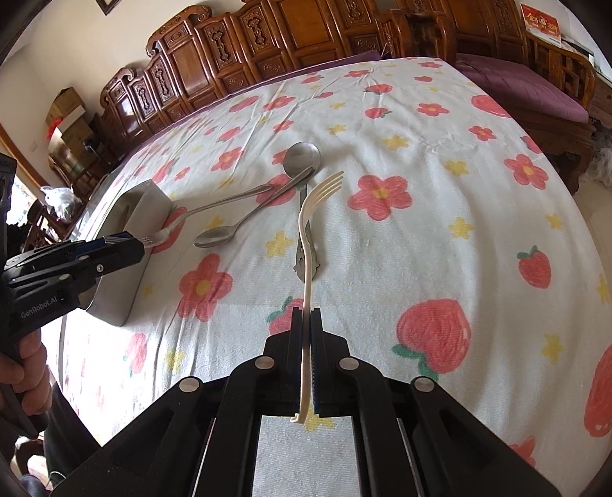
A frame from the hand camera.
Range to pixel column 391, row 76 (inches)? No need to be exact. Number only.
14

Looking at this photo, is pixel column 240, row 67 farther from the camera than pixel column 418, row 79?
Yes

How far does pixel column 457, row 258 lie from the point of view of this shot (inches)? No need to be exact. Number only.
6

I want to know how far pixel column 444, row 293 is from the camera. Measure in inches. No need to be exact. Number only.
5

